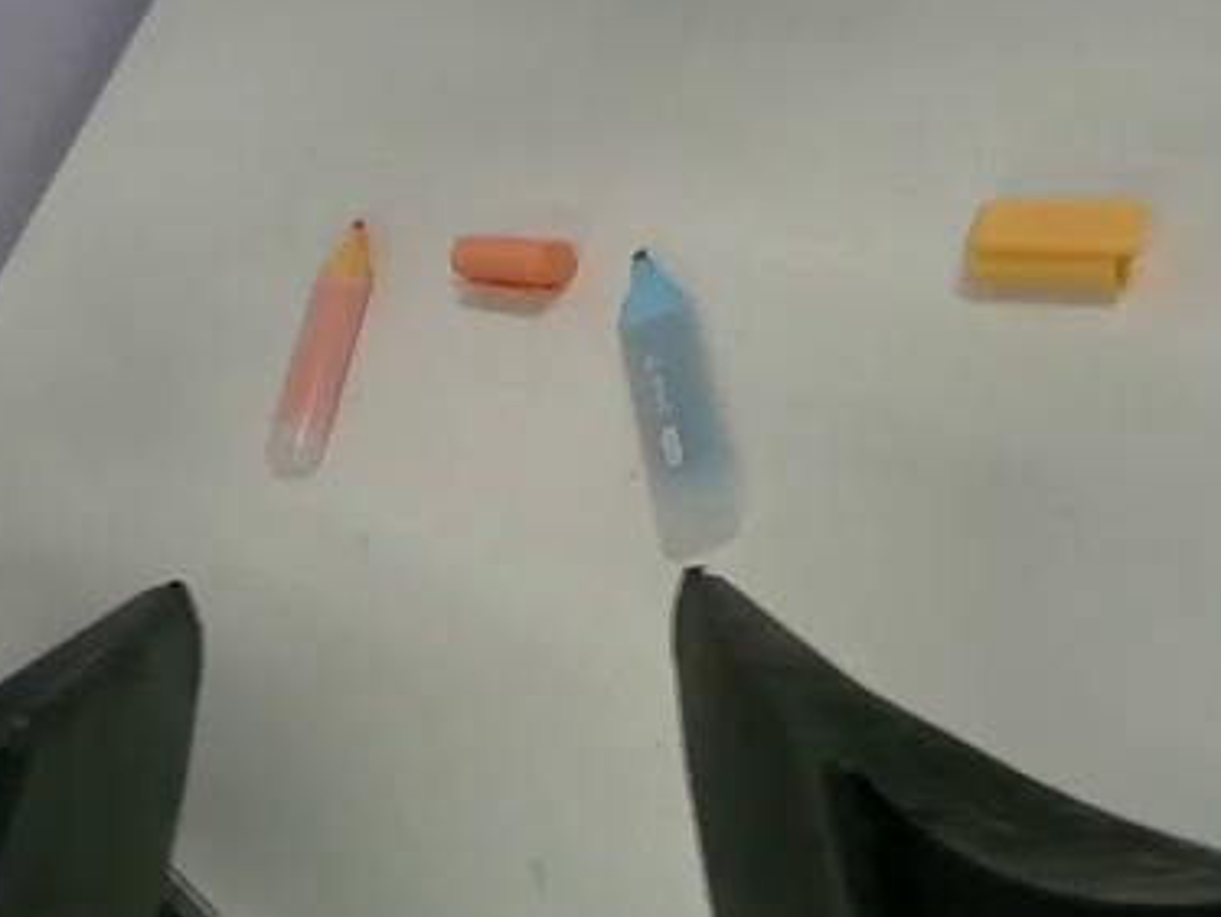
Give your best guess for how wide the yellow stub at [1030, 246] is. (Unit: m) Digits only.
0.023
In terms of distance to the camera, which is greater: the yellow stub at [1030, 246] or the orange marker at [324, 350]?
orange marker
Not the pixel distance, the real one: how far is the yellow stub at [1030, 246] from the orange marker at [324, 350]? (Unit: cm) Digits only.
25.4
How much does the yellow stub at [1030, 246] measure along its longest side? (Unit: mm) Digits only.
42
